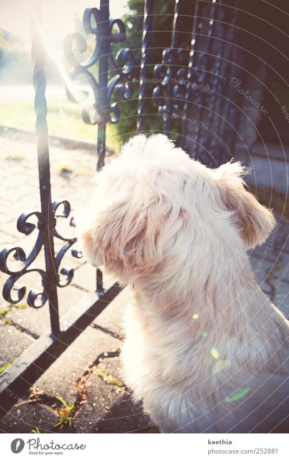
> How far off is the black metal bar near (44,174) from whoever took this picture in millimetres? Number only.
615
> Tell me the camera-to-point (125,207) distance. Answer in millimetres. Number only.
497
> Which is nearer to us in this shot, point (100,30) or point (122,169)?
point (122,169)
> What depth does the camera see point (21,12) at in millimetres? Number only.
535
